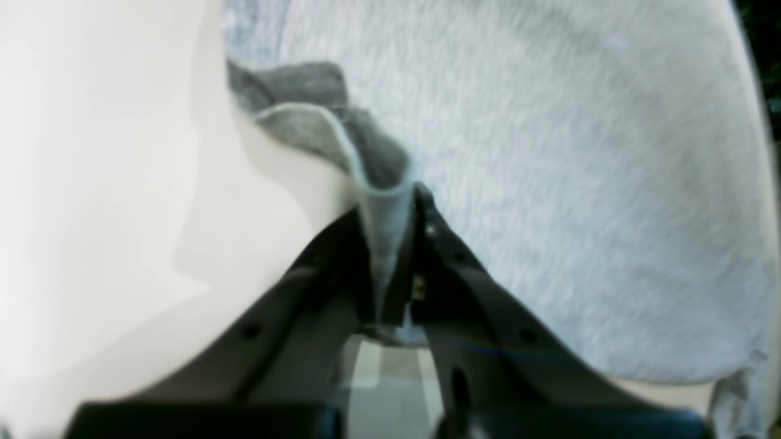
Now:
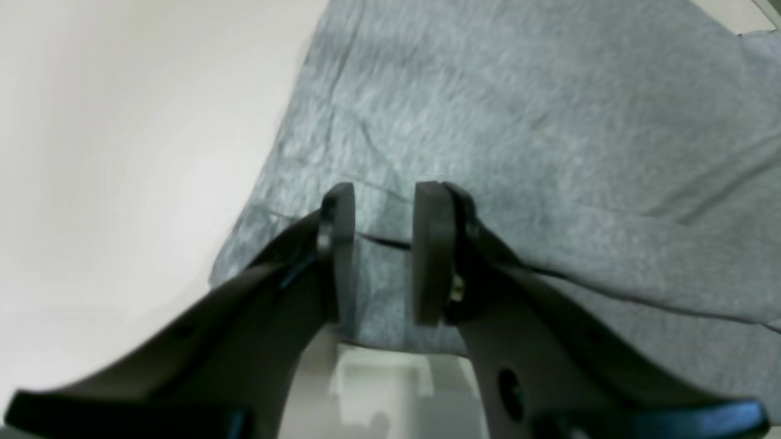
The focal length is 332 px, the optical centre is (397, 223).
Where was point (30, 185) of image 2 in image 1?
out of view
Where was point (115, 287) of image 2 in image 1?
out of view
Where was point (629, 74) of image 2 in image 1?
out of view
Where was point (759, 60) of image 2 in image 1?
out of view
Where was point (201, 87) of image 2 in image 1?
out of view
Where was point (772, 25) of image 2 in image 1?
out of view
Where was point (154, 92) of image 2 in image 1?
out of view
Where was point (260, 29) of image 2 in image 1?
out of view
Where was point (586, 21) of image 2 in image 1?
out of view
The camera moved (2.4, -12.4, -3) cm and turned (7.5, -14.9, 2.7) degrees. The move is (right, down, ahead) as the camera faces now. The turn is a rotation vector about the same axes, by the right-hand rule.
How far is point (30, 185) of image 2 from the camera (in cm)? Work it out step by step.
In image 1: out of view, so can't triangulate
Depth by eye ≈ 13.4 cm
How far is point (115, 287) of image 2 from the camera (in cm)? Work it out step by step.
In image 1: out of view, so can't triangulate
Depth by eye ≈ 13.3 cm
